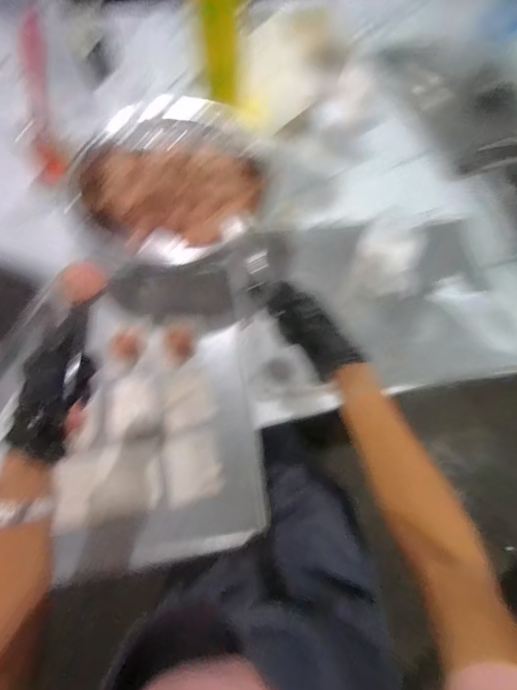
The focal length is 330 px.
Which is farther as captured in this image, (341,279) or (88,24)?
(88,24)

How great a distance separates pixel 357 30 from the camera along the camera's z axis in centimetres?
90.6

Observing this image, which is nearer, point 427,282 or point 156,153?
point 156,153

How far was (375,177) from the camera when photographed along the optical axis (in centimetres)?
71.1

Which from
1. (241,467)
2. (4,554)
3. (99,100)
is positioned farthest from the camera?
(99,100)

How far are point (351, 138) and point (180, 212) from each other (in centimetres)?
42.6

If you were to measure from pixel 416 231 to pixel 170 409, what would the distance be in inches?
18.89

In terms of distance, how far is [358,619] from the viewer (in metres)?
0.370

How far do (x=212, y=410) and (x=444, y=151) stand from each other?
72.9 cm

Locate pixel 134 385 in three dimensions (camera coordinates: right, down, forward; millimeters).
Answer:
(-199, 65, 528)

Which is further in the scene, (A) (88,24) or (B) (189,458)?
(A) (88,24)

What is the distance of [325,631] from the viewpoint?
1.134 ft

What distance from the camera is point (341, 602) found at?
0.391m

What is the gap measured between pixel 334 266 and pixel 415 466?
381mm

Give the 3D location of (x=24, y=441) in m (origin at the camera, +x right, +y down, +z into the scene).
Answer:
(-0.218, 0.090, 0.307)

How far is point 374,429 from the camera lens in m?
0.349

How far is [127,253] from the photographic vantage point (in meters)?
0.638

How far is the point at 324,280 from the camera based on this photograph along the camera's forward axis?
600mm

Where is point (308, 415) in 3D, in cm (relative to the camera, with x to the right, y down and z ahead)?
(7.8, 10.9, 50.9)

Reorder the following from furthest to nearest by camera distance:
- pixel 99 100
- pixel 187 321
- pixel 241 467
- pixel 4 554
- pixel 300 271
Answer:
pixel 99 100
pixel 300 271
pixel 187 321
pixel 241 467
pixel 4 554

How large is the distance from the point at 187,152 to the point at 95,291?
0.352 m

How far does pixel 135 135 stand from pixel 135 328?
1.140 feet

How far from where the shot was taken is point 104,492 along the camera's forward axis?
0.458 m
